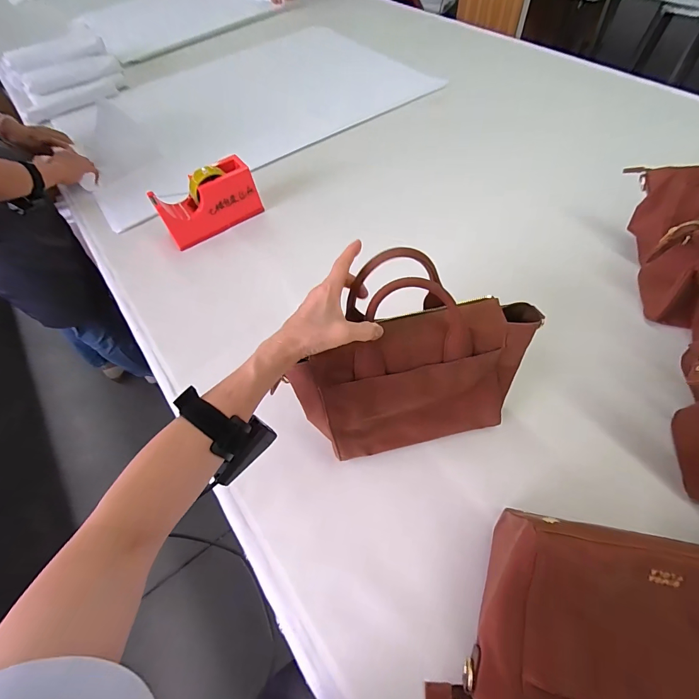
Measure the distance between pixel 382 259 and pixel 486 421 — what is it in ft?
0.89

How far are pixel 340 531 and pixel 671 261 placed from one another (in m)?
0.65

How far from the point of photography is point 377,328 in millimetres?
374

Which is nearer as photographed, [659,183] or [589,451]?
[589,451]

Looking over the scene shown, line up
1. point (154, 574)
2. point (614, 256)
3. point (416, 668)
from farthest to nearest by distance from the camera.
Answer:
point (154, 574)
point (614, 256)
point (416, 668)

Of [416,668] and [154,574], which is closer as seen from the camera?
[416,668]

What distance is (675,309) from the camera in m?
0.59

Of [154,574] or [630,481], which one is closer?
[630,481]

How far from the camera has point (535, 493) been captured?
0.46 meters

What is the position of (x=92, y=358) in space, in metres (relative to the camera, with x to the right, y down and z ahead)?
(-1.068, 0.042, 1.452)

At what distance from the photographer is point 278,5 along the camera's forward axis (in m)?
1.69

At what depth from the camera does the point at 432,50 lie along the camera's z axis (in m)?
1.40

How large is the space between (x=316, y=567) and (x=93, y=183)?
1.10 metres

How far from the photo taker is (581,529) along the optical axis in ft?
1.13

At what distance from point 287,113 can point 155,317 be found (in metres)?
1.18

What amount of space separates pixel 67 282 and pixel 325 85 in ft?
4.05

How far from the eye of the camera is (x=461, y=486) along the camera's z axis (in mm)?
473

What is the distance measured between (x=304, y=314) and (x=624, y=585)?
40.4 cm

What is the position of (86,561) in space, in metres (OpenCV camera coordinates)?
(-0.170, 0.138, 0.224)

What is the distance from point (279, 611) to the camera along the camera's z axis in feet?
1.39

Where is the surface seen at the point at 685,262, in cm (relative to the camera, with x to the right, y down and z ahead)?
(51.6, -13.3, 54.8)

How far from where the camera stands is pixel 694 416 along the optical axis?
18.12 inches

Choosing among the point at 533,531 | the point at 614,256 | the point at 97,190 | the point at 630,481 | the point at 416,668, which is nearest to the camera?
the point at 533,531
